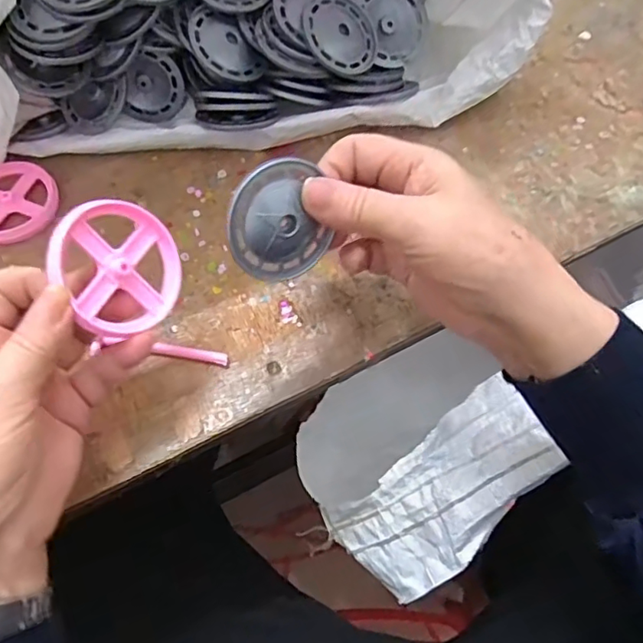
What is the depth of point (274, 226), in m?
0.263
